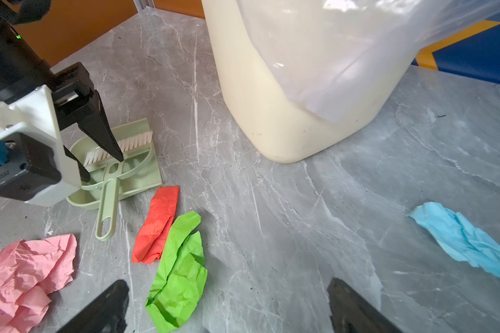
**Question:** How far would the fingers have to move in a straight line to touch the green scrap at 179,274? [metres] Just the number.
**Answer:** 0.121

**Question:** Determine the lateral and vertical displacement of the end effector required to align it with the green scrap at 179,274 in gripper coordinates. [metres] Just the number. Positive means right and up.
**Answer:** -0.045, -0.084

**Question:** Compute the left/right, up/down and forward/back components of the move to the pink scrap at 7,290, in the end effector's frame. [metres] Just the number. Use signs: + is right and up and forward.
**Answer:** -0.217, -0.101, 0.072

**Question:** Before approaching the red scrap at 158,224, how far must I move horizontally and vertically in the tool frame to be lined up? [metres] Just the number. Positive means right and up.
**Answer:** -0.076, -0.064

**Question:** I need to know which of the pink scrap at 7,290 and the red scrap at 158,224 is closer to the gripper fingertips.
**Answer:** red scrap

